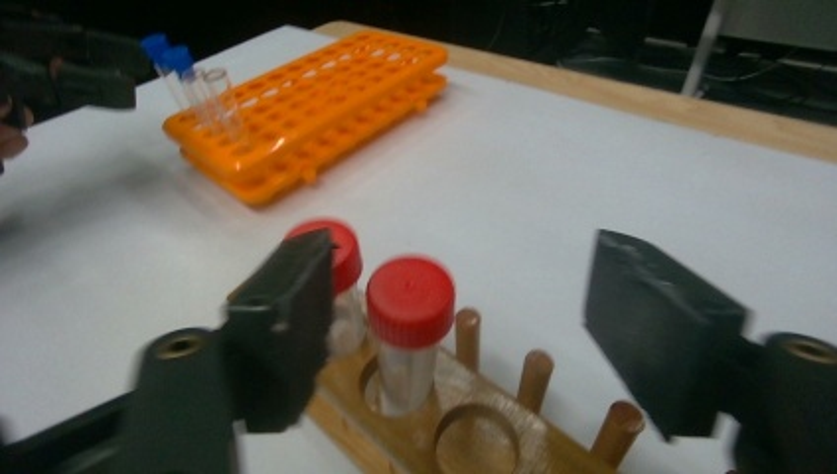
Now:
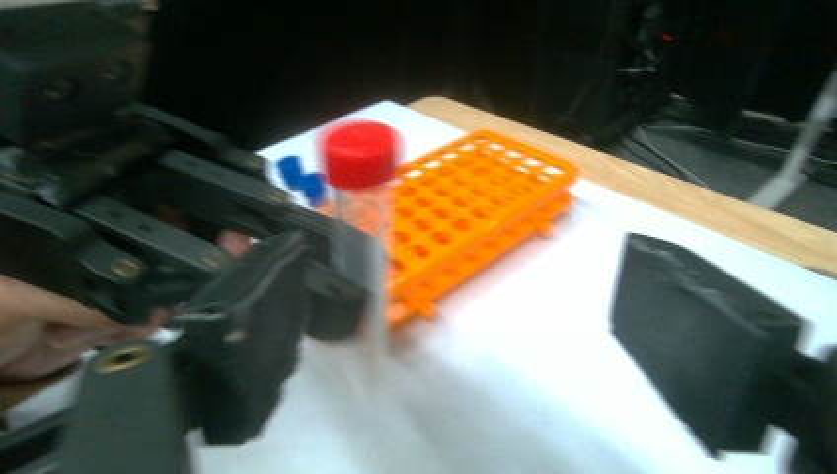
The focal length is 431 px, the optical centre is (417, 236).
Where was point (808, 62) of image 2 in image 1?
out of view
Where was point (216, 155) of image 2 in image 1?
moved
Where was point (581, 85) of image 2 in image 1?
[496, 21]
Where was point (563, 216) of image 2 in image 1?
[439, 98]
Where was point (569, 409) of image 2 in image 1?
[428, 234]
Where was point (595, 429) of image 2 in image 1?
[448, 244]
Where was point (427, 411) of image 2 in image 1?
hidden
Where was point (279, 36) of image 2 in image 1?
out of view
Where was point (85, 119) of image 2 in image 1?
out of view
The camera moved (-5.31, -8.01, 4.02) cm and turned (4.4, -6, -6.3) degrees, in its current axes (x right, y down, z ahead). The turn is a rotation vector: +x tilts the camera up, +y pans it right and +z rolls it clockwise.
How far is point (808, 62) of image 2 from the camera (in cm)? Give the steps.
Match in image 1: out of view, so can't triangulate
Depth ~ 157.3 cm
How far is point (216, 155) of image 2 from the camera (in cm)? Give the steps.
Match in image 1: it moved, so can't triangulate
Depth ~ 16.7 cm
